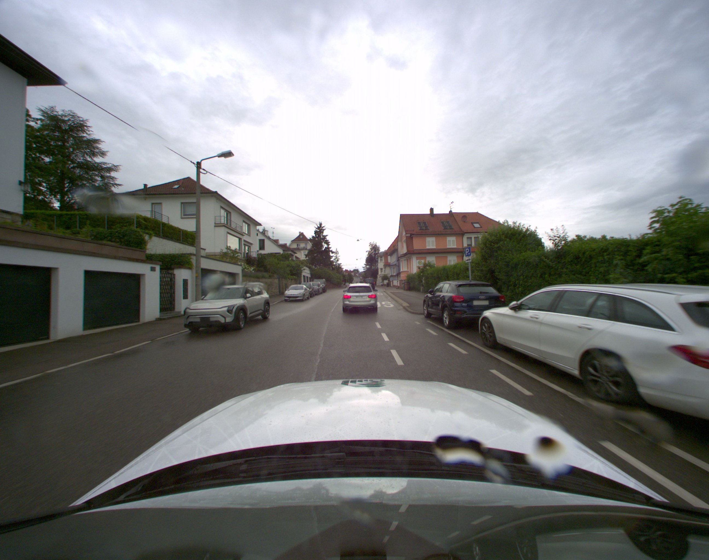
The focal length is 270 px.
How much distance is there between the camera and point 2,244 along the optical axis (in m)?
6.56

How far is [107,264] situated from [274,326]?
6.31 m

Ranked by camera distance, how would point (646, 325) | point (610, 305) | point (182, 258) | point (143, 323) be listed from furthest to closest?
point (182, 258)
point (143, 323)
point (610, 305)
point (646, 325)

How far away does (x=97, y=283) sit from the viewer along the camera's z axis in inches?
360

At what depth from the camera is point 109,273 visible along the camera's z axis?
9668 millimetres

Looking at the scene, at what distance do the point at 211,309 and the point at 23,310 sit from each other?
4449 mm

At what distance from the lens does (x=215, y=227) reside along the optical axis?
27976 millimetres

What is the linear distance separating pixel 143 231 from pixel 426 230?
37.0 meters

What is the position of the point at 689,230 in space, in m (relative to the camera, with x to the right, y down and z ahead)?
(6.68, -0.97, 5.38)

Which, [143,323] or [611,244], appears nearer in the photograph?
[611,244]

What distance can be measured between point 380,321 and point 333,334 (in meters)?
2.82

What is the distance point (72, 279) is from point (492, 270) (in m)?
16.4

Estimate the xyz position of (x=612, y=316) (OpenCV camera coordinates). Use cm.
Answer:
(310, 46, 325)

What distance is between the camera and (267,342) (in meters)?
6.90

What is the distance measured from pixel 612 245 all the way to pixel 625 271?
0.82 meters

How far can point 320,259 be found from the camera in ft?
195

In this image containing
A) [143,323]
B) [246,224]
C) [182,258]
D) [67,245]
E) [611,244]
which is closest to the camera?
[611,244]

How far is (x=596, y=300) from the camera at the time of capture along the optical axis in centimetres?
350

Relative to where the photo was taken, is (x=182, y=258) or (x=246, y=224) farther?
(x=246, y=224)

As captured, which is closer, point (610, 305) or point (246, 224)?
point (610, 305)

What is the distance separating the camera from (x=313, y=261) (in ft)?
195

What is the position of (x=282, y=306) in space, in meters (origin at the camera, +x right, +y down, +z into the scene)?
(-5.29, 1.88, 18.13)

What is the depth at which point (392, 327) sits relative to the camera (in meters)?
8.59
